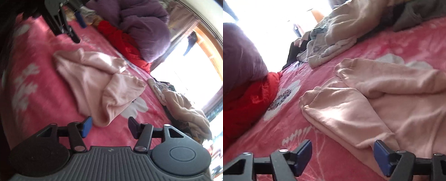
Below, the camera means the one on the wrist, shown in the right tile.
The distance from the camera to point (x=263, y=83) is 71 cm.
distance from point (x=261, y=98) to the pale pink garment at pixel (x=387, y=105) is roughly 50 cm
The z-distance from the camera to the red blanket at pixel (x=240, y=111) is 53 cm.
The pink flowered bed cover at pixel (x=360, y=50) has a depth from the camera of 56 cm.
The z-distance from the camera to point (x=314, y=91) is 40 cm.
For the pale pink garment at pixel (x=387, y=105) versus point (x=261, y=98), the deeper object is point (x=261, y=98).
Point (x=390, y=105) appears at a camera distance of 26 cm.
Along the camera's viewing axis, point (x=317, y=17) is 338 cm out.
